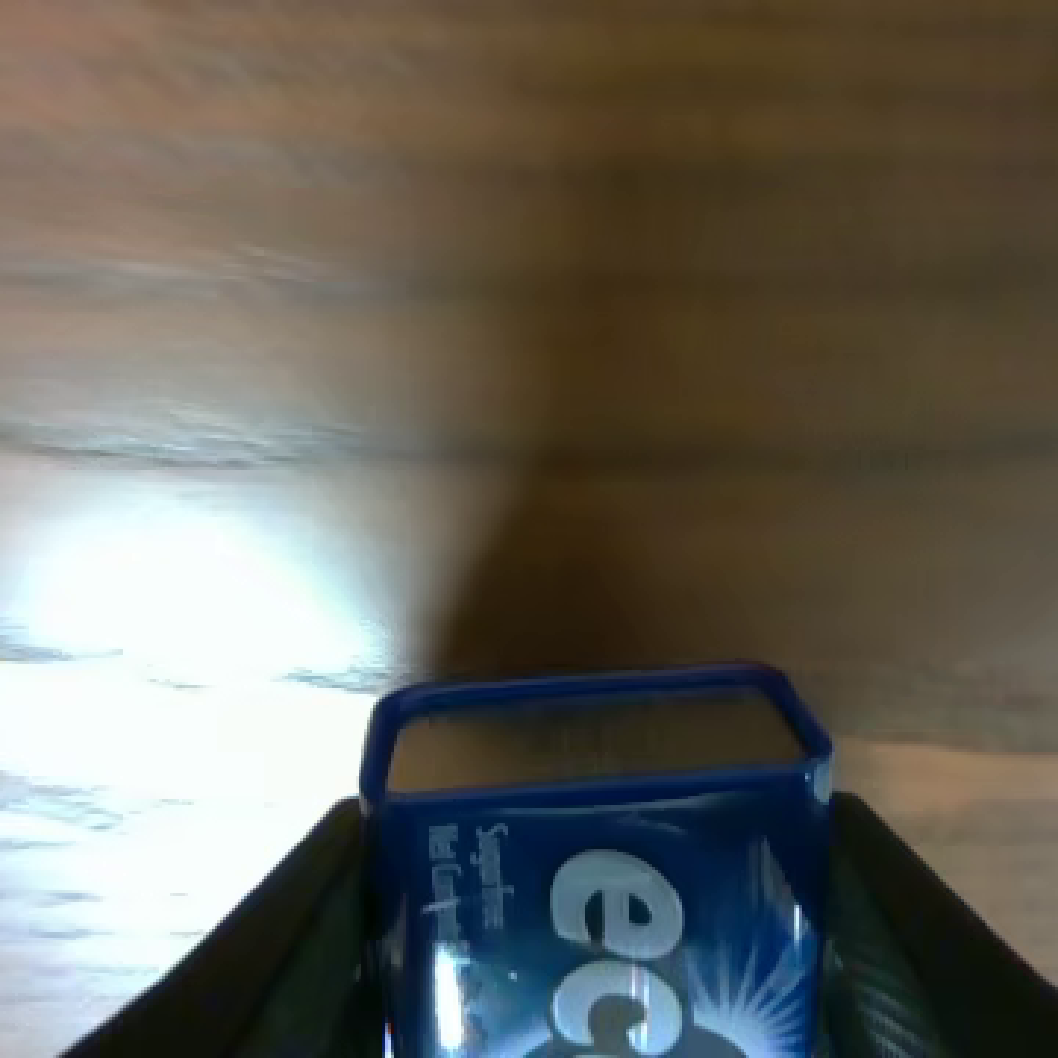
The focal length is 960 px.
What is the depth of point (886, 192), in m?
0.090
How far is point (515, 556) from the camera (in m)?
0.100
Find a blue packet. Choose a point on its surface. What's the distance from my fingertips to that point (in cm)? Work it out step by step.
Where the fingertips would meet: at (582, 875), depth ≈ 9.5 cm
Blue packet: at (598, 806), depth ≈ 7.7 cm
Ahead = object depth - fingertip depth = 7.7 - 9.5 = -1.8 cm
Right of the fingertips ≈ 0.1 cm
Down from the fingertips ≈ -1.2 cm
Straight-line distance = √(ahead² + right² + down²) = √((-1.8)² + 0.1² + (-1.2)²) = 2.2 cm
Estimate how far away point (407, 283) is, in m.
0.090
